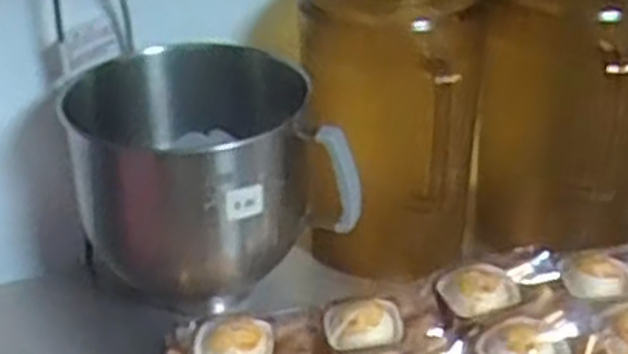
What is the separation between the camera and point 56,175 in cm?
108.0

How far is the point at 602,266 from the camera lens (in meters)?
0.957

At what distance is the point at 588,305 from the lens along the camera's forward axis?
920 mm

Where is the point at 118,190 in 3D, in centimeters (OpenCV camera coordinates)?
(-17.7, 1.3, 86.2)

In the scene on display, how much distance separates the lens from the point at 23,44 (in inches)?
38.19

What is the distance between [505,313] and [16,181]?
0.559 meters

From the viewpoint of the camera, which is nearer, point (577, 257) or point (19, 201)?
point (577, 257)

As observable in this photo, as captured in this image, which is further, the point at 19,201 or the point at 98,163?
the point at 19,201

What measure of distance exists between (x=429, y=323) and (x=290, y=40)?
1.076 ft

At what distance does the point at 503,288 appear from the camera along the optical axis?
3.033ft

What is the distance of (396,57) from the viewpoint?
892mm

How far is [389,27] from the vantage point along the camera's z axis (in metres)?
0.886

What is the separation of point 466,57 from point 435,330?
25.7 centimetres

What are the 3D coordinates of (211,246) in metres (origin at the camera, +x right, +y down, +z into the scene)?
(-0.095, 0.064, 0.881)

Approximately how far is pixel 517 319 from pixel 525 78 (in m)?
0.238

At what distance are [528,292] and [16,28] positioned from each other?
0.570m

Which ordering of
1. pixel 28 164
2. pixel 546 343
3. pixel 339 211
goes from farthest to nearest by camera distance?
pixel 28 164 → pixel 339 211 → pixel 546 343

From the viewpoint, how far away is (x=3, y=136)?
104.4cm

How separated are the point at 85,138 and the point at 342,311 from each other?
28.1 centimetres

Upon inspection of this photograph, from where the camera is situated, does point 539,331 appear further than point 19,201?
No

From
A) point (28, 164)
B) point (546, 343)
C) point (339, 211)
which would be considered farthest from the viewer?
point (28, 164)

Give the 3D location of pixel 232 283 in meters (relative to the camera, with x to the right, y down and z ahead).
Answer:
(-0.078, 0.103, 0.923)

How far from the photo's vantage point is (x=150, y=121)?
0.961 m
